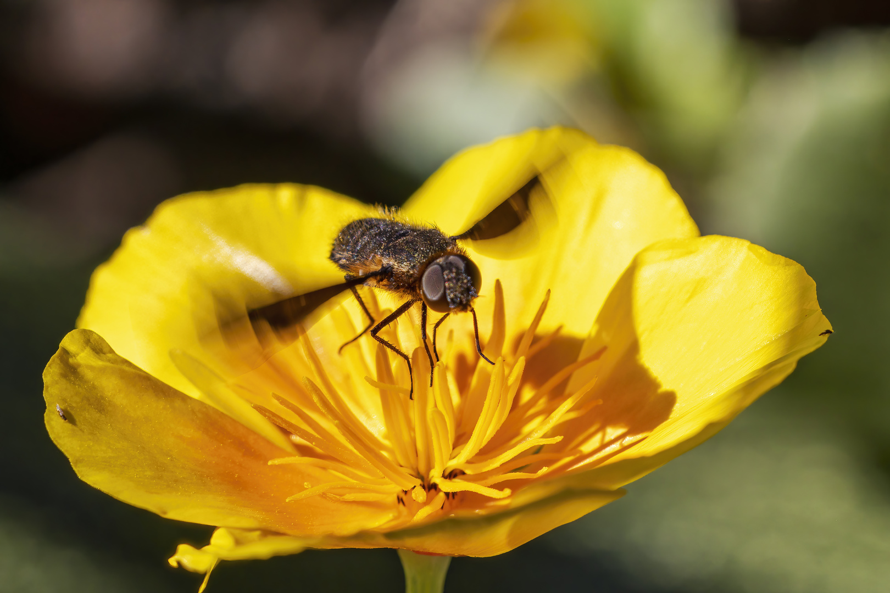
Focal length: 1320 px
Give me the direct distance from the yellow petal at [177, 450] to the bee fly at [406, 270]. (in inches)

Estimated: 0.7 in.

